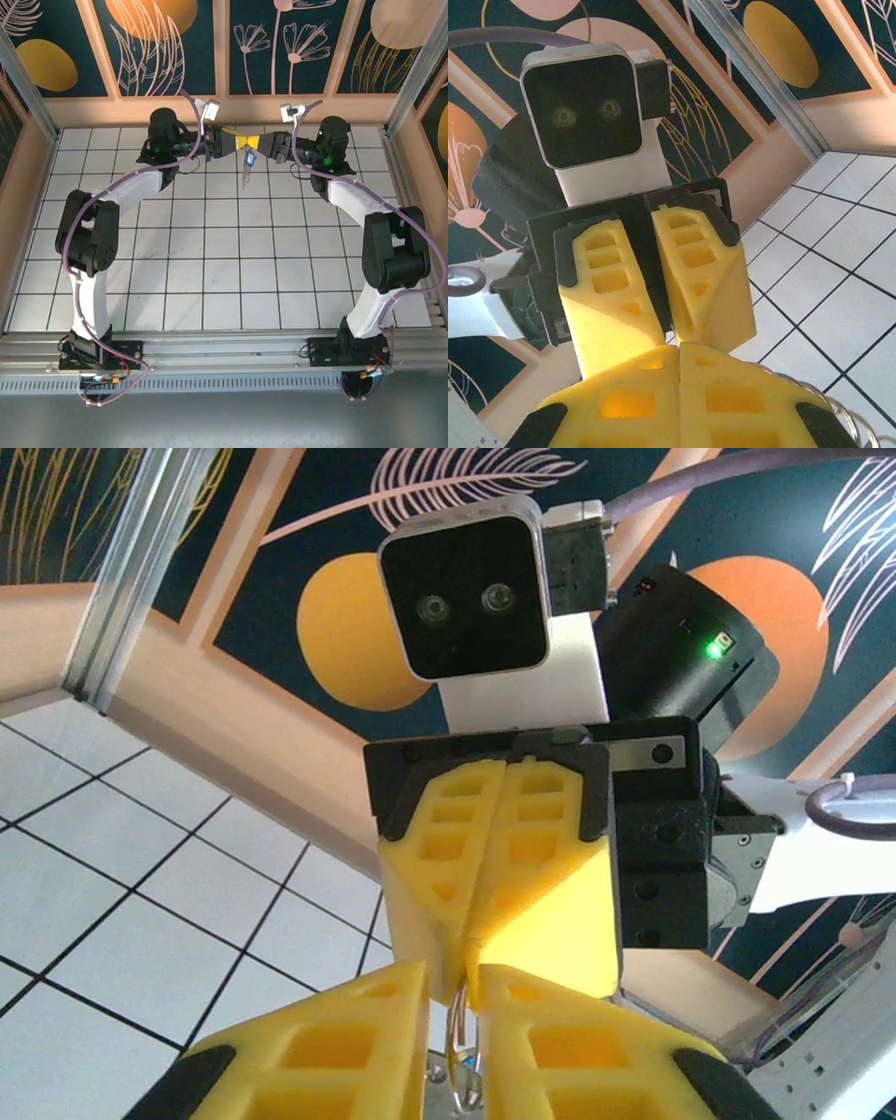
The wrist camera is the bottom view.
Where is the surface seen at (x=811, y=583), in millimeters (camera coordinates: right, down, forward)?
(390, -218, 584)

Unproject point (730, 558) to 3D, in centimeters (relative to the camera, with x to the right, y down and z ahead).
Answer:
(30.1, -24.2, 57.9)

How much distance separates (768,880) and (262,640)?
56.3cm

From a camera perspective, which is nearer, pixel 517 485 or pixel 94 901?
pixel 94 901

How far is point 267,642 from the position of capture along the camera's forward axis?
63.9 centimetres

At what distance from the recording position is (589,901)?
0.11 metres

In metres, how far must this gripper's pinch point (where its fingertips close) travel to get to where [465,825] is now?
0.04

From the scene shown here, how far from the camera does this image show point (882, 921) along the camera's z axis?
28.37 inches

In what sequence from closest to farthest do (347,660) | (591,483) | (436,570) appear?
(436,570) < (591,483) < (347,660)

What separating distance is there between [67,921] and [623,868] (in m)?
0.39

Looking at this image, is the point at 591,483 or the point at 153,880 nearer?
the point at 153,880

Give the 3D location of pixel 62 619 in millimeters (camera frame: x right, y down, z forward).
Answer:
(-396, -173, 567)

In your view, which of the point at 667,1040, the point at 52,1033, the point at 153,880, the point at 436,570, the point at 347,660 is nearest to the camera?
the point at 667,1040

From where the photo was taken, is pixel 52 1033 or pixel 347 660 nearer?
pixel 52 1033

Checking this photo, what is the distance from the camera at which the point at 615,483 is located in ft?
1.83

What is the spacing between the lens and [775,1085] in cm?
43.9

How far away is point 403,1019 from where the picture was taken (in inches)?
2.77

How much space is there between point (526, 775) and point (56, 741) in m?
0.55

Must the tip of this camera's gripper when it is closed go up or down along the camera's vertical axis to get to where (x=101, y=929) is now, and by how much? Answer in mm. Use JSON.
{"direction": "down", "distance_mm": 69}

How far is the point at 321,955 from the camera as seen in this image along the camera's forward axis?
1.647 ft

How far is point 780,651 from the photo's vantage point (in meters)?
0.61

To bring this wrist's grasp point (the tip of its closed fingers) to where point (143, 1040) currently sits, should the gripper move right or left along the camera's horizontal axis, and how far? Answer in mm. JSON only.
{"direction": "left", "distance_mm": 194}

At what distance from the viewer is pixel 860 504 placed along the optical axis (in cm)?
55.4

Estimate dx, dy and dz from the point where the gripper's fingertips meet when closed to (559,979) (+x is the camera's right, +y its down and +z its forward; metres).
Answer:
(0.020, 0.002, 0.012)

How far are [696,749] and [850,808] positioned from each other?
0.18 meters

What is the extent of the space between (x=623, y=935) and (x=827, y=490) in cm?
61.1

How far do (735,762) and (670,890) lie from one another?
22.95 inches
